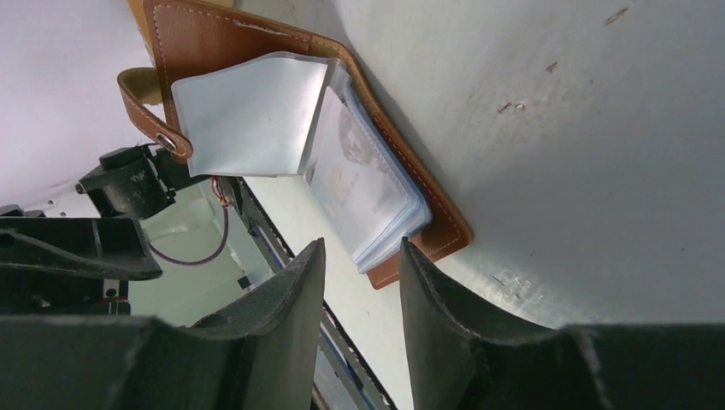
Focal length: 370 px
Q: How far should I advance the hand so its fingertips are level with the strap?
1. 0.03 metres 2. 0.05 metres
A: 2.
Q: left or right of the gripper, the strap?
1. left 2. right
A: 1.
